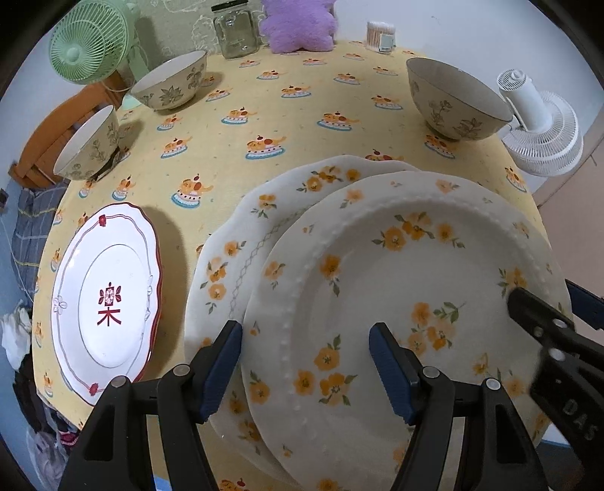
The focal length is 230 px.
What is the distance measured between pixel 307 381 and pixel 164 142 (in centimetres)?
30.3

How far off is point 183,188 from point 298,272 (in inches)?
6.21

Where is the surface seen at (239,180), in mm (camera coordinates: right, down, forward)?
(-57, -73, 190)

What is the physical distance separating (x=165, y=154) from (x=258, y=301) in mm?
230

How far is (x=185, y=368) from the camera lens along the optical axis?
0.246 feet

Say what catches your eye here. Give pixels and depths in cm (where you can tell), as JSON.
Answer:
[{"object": "yellow tablecloth", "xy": [286, 125], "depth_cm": 21.4}, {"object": "swab container", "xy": [381, 36]}, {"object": "purple plush", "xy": [298, 25]}, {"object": "scalloped floral plate", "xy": [241, 241], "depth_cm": 12.7}, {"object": "glass jar", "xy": [236, 32]}, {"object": "green fan", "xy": [90, 41]}]

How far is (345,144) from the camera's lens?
198 mm

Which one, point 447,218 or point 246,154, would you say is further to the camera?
point 246,154

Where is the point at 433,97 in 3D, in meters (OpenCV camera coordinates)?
(0.117, -0.152, 0.147)

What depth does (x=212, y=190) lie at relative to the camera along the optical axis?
0.189m

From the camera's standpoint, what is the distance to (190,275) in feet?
0.536

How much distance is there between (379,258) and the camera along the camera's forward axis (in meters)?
0.134

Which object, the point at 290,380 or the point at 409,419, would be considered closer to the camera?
the point at 409,419

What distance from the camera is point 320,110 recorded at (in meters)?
0.221

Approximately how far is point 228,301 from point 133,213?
0.406 ft

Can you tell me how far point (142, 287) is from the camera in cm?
15.5

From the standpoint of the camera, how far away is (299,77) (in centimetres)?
25.4

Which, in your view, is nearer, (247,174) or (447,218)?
(447,218)
